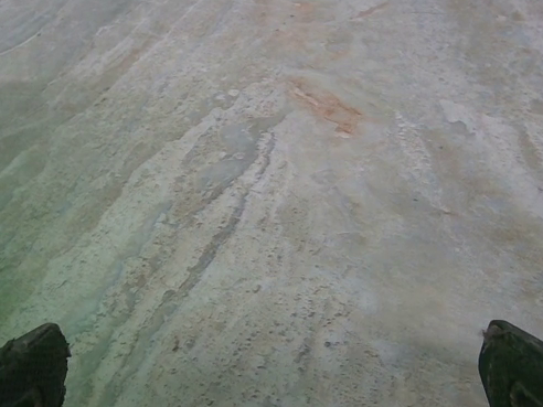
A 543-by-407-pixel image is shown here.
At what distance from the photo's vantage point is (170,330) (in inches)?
5.57

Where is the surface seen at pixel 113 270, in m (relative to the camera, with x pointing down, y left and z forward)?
(0.025, 0.058, 0.158)

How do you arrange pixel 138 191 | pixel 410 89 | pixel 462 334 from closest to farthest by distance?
pixel 462 334 → pixel 138 191 → pixel 410 89

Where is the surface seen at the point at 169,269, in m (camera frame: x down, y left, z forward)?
(0.024, 0.037, 0.157)

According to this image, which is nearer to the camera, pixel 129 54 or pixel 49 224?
pixel 49 224

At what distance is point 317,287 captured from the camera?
0.486ft

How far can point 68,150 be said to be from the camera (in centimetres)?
20.5

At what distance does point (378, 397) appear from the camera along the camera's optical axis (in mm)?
124

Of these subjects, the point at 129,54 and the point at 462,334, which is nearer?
the point at 462,334

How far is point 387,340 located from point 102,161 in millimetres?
145

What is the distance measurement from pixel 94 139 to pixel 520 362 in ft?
0.638

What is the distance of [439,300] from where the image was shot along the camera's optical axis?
142mm

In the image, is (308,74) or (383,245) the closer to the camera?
(383,245)

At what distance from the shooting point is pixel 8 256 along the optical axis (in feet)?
0.542

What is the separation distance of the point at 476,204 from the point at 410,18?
155 millimetres

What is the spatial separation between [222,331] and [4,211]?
0.370ft

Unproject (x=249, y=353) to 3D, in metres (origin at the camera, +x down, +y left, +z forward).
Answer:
(0.046, 0.007, 0.135)

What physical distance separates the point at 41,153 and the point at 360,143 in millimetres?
151

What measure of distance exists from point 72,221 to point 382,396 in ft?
0.436

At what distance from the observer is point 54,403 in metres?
0.091

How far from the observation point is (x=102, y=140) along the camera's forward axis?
20.8cm

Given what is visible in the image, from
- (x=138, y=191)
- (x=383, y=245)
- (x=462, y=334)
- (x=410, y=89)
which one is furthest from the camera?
(x=410, y=89)

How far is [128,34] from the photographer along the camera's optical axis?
28.0 centimetres
